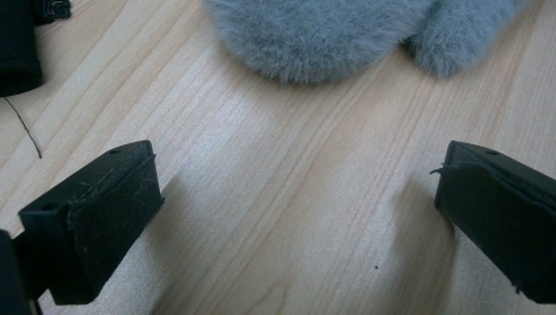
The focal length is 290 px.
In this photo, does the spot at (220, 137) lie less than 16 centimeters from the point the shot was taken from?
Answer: yes
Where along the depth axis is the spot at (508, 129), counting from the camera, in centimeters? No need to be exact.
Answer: 11 centimeters
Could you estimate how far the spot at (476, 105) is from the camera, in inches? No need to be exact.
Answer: 4 inches
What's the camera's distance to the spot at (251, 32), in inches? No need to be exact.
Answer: 4 inches
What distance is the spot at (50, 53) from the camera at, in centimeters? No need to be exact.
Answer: 12 centimeters
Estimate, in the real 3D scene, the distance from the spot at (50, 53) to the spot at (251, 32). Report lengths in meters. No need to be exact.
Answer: 0.09 meters
